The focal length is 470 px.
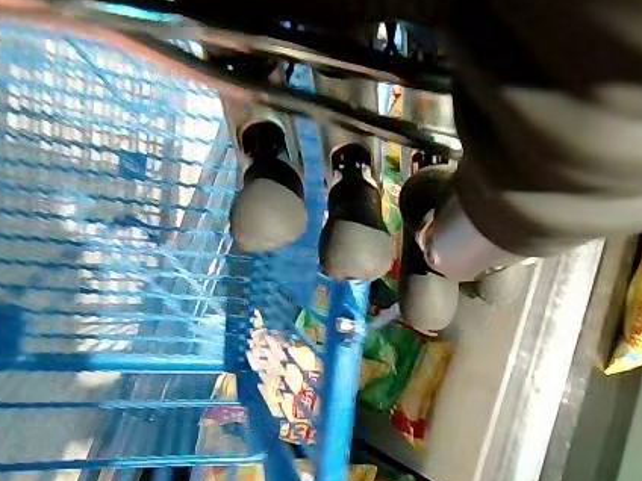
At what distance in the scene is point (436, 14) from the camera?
0.069 meters

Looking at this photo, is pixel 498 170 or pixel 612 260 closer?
pixel 498 170

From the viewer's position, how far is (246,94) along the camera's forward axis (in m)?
0.106

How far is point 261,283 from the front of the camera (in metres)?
0.378

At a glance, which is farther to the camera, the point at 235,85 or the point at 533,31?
the point at 235,85

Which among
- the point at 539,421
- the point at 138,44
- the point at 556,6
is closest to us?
the point at 556,6

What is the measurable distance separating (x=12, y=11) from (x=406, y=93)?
72 mm

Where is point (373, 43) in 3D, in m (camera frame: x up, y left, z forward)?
(0.038, -0.010, 0.094)

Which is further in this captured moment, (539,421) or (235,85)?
(539,421)

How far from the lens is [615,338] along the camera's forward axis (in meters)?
0.417

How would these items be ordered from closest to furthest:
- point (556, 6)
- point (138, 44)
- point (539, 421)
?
point (556, 6), point (138, 44), point (539, 421)

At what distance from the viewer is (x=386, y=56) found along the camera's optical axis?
0.302ft

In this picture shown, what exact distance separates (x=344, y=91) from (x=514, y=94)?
0.059 meters

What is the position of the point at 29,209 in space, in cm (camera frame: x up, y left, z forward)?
(2.0, 20.0, 34.5)

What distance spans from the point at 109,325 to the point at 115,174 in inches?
4.45

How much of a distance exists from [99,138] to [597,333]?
422mm

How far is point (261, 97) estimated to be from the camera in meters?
0.106

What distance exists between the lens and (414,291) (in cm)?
12.3

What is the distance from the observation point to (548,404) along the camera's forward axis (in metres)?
0.341

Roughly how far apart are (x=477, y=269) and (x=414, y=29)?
0.053 meters

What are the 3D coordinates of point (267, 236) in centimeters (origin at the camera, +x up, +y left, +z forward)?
(0.1, 1.3, 11.3)

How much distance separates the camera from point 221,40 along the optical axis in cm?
9.0

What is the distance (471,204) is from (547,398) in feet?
1.060
